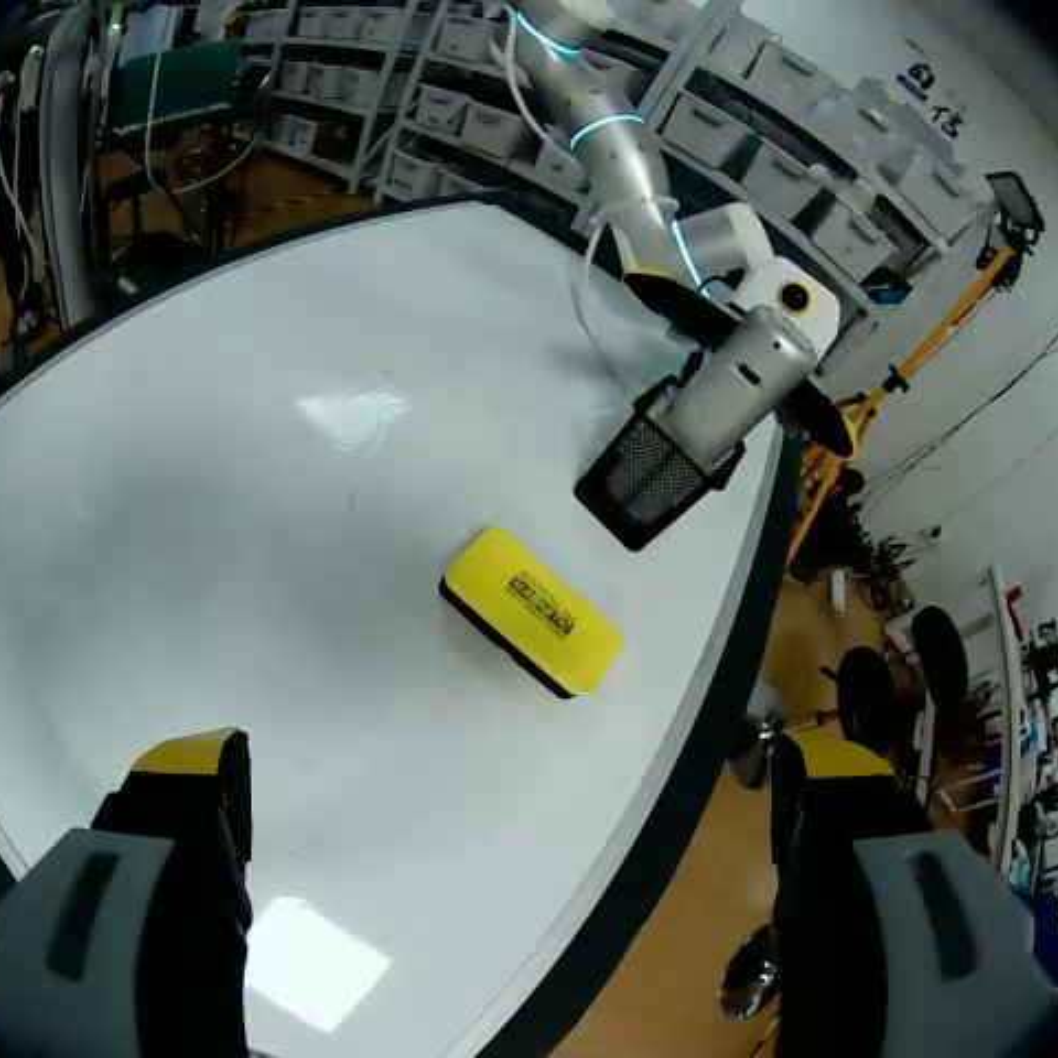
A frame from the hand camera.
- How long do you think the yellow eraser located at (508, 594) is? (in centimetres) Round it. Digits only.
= 11
